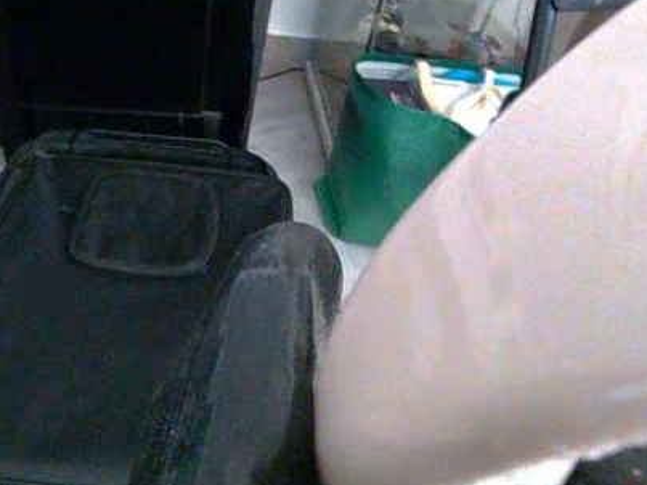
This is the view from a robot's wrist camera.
Which is farther from the spot the photo was taken from, pixel [228, 103] or pixel [4, 204]?
Answer:
pixel [228, 103]
What depth does the camera see pixel [20, 93] at in centimeters? Roughly is fine. Leave out the unit.
Answer:
97
Find the distance between pixel [151, 191] and the camera. Use centimeters. Roughly is fine. Leave out the unit.
Answer:
82
